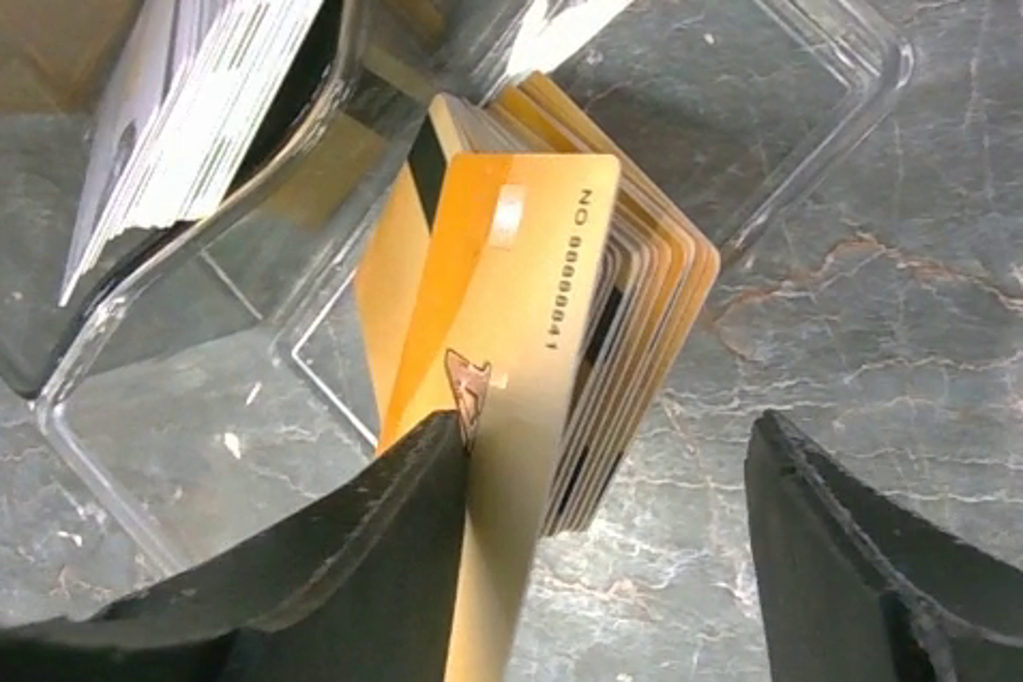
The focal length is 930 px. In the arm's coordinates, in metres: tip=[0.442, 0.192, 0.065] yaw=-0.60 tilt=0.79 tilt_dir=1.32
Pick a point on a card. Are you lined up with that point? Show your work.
Card: pixel (524, 215)
Going straight down, the gripper lands at: (607, 429)
Error right in the image ~ -0.012 m
Error up in the image ~ 0.034 m
Image right, in the arm's axes = (cos(yaw), sin(yaw)) = (cos(-0.60), sin(-0.60)) = (0.825, -0.565)
Image up, in the arm's axes = (-sin(yaw), cos(yaw)) = (0.565, 0.825)
Move = error right * image right + error up * image up = -0.012 * (0.825, -0.565) + 0.034 * (0.565, 0.825) = (0.009, 0.035) m
Goal = tip + move = (0.442, 0.192) + (0.009, 0.035) = (0.451, 0.227) m
Distance to move = sqrt(0.009**2 + 0.035**2) = 0.036 m
Lined up (within 0.02 m)? 0.036 >= 0.02, so no
